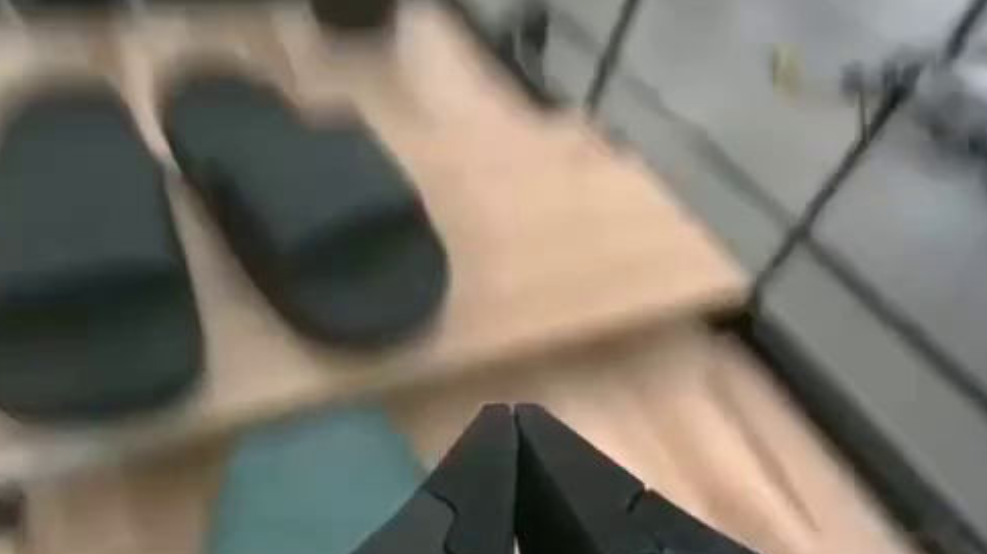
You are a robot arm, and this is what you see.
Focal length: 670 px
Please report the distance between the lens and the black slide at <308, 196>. The depth is 30.5 cm.
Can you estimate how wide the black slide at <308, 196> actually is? Around 8.9 cm, I'd say.
